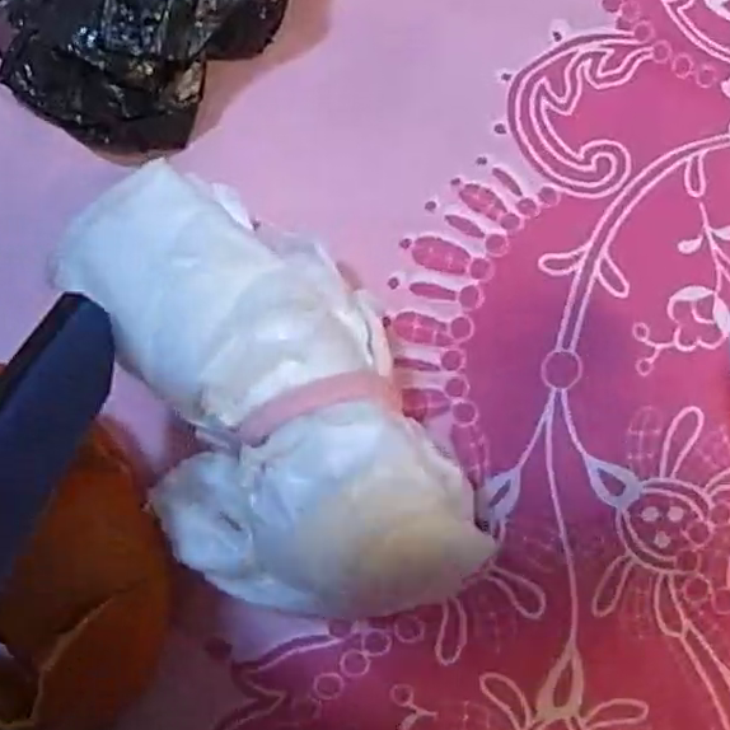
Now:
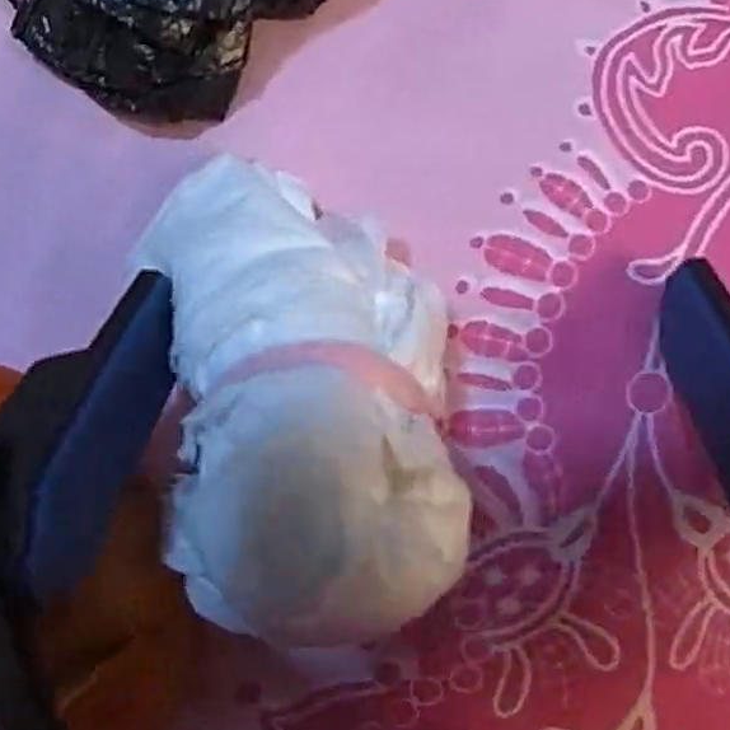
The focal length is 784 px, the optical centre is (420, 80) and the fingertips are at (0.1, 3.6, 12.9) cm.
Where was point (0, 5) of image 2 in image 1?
out of view
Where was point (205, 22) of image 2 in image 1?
[165, 63]
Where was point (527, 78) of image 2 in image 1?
[447, 103]
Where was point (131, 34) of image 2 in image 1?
[103, 76]
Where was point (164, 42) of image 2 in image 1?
[131, 82]
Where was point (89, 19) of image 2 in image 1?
[66, 64]
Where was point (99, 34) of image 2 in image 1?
[75, 78]
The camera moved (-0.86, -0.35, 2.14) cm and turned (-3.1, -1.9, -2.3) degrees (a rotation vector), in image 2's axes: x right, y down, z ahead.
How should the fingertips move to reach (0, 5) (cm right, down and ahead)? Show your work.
Same point in image 1: out of view, so can't triangulate
Depth by eye ≈ 16.6 cm
Right of the camera ≈ -9.9 cm
Down from the camera ≈ -1.8 cm
From the fingertips = (right, down, depth) - fingertips = (-9.9, -1.8, 16.6) - (0.1, 3.6, 12.9) = (-10.0, -5.4, 3.7) cm
Would closing now pinch that exact spot? no
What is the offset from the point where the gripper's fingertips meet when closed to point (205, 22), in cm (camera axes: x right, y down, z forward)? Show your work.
Same point in image 1: (165, 63)
Lens distortion: too large to triangulate
Depth by eye ≈ 13.6 cm
Right of the camera = (x - centre x) * depth / focal length = (205 - 420) * 13.6 / 784 = -3.7 cm
Down from the camera = (y - centre y) * depth / focal length = (22 - 80) * 13.6 / 784 = -1.0 cm
From the fingertips = (right, down, depth) - fingertips = (-3.7, -1.0, 13.6) - (0.1, 3.6, 12.9) = (-3.8, -4.6, 0.7) cm
Would closing now pinch that exact spot? no
